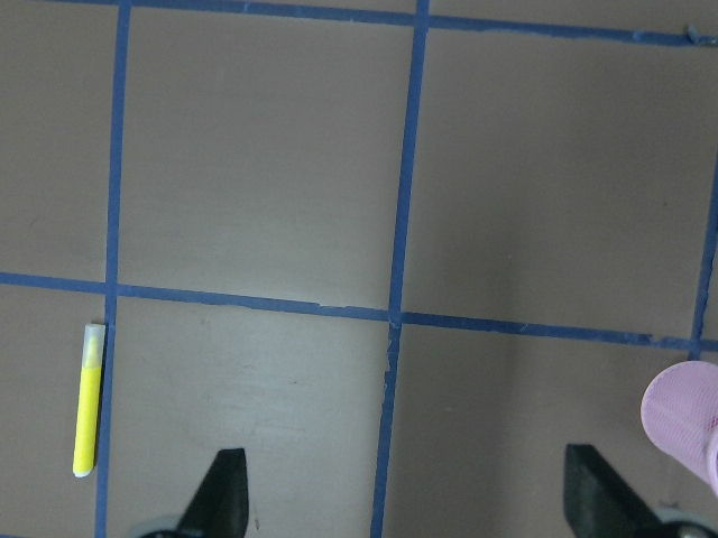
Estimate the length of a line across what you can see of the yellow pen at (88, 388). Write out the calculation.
Physical span ≈ 13.3 cm
Edges: (82, 477), (94, 324)
Span in the image = sqrt((94 - 82)^2 + (477 - 324)^2) = 153 px
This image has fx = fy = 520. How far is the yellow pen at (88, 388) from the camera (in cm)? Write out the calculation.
Depth = focal length * physical span / span in the image = 520 * 13.3 / 153 = 45.2 cm
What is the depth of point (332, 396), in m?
0.44
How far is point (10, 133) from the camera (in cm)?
43.5
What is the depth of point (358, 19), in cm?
41.3
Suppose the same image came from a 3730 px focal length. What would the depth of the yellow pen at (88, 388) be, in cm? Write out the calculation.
Depth = focal length * physical span / span in the image = 3730 * 13.3 / 153 = 324.2 cm
